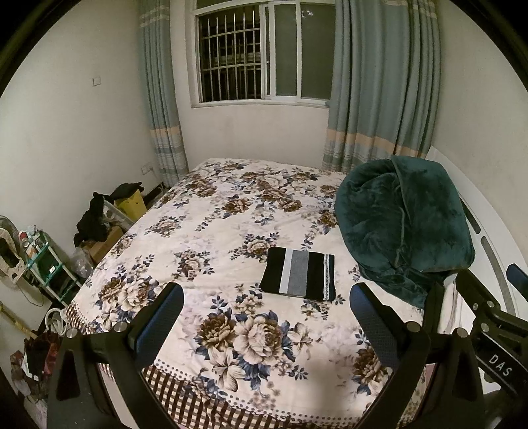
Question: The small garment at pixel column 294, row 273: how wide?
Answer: 29.0 centimeters

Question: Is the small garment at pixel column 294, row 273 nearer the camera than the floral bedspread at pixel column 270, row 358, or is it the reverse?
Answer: the floral bedspread

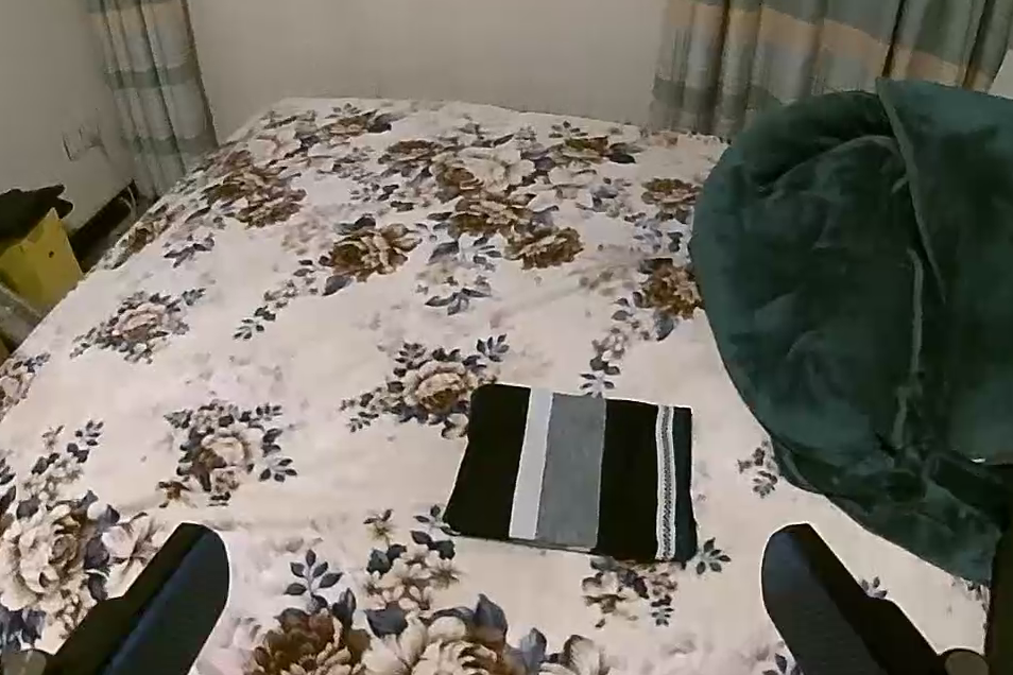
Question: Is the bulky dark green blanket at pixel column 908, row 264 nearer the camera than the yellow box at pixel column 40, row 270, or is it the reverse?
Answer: the bulky dark green blanket

